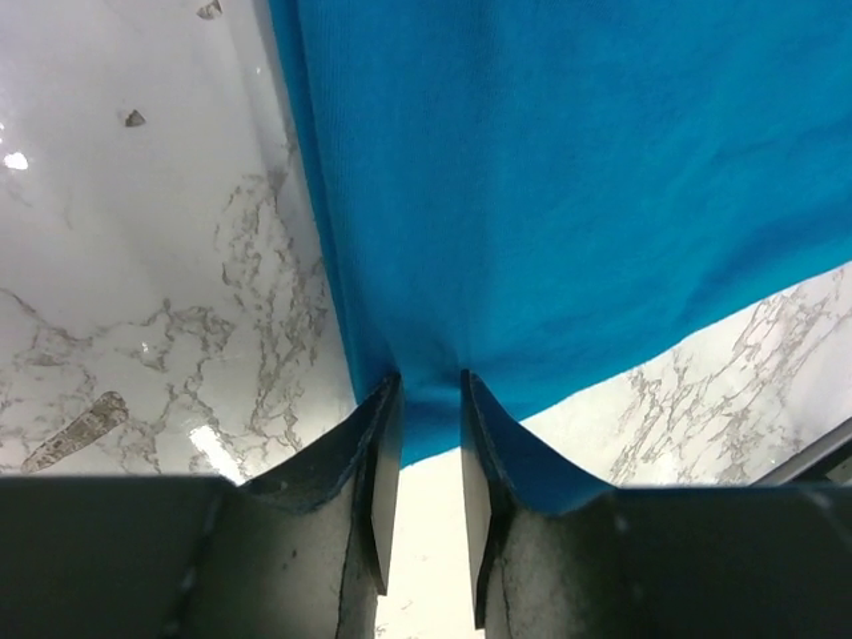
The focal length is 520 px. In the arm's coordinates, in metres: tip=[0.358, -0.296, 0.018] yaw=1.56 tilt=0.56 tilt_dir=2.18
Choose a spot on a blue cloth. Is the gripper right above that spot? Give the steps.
Blue cloth: pixel (557, 185)
Spot straight below the gripper: (418, 374)
Gap right in the picture ≈ 0.042 m
Gap up in the picture ≈ 0.050 m
Picture right, in the arm's axes = (cos(yaw), sin(yaw)) = (cos(1.56), sin(1.56)) = (0.011, 1.000)
Picture up, in the arm's axes = (-sin(yaw), cos(yaw)) = (-1.000, 0.011)
Move = gap right * picture right + gap up * picture up = 0.042 * (0.011, 1.000) + 0.050 * (-1.000, 0.011) = (-0.050, 0.043) m
Target = tip + move = (0.358, -0.296) + (-0.050, 0.043) = (0.308, -0.253) m
Distance to move = sqrt((-0.050)^2 + 0.043^2) = 0.066 m
Lined up (within 0.02 m)? 0.066 >= 0.02, so no
